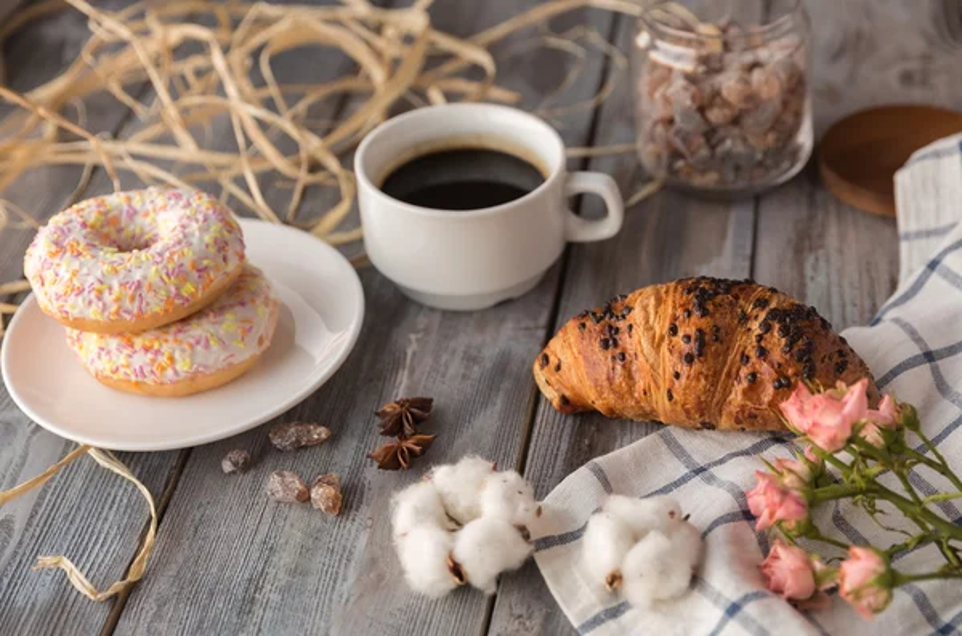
bigger one? the glazed donut at [133, 260] vs the croissant
Answer: croissant
Before I go further, how long is the black coffee (metres)? Number only.
Answer: 0.071
What's the grasp width for the white coffee cup (metres)? Number only.
Answer: 0.087
Ranking the black coffee and the croissant by distance from the camera, which comes out farther?
Answer: black coffee
In the real world, how long is the star anise at [401, 452] (metres)? Number only.
Answer: 0.025
